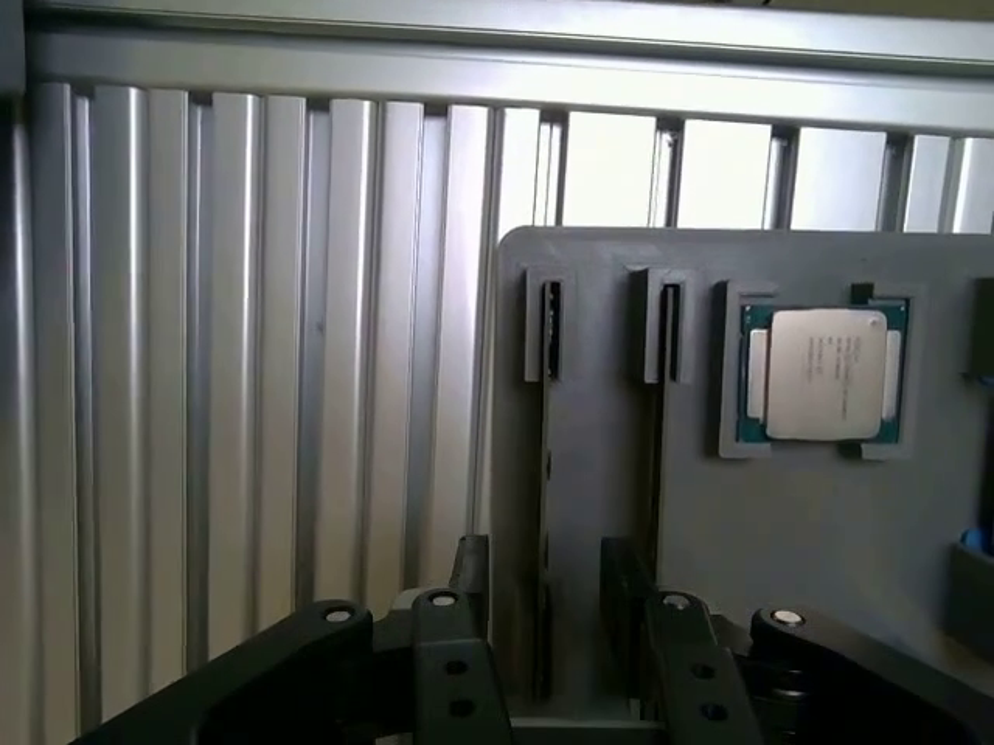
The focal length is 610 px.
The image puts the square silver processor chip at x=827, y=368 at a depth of 19.3 cm.
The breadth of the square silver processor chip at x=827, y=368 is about 3.8 cm.
